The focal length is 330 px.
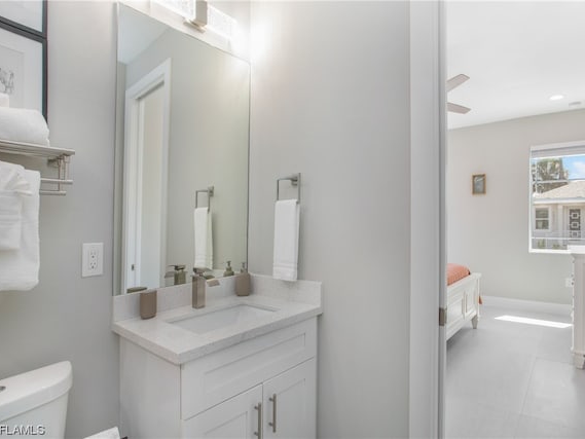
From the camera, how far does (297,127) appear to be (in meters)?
1.68

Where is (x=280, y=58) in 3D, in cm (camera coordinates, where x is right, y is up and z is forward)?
(-6, 86, 177)

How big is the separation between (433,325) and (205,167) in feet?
4.24

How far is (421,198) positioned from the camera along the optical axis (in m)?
1.26

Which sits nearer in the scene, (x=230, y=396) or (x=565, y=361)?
(x=230, y=396)

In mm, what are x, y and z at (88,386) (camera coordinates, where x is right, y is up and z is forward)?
(-762, -625, 1279)

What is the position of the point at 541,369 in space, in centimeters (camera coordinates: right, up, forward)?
(207, -124, 267)

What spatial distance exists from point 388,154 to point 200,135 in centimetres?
96

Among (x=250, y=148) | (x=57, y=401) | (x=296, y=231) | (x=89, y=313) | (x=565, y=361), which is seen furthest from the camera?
(x=565, y=361)

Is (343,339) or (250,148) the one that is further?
(250,148)

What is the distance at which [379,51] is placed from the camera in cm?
140

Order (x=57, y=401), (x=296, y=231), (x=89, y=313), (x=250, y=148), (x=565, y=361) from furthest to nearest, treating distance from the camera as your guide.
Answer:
(x=565, y=361)
(x=250, y=148)
(x=296, y=231)
(x=89, y=313)
(x=57, y=401)

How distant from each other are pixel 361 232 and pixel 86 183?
3.61 ft

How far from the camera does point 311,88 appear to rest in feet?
5.33

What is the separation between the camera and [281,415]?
1.36 m

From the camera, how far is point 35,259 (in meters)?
1.03

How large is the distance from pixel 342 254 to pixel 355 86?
753 mm

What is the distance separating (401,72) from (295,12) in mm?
730

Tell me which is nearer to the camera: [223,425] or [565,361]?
[223,425]

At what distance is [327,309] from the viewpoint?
156 centimetres

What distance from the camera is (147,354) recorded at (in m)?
1.20

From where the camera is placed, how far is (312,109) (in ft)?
5.32

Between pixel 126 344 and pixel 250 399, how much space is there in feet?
1.71
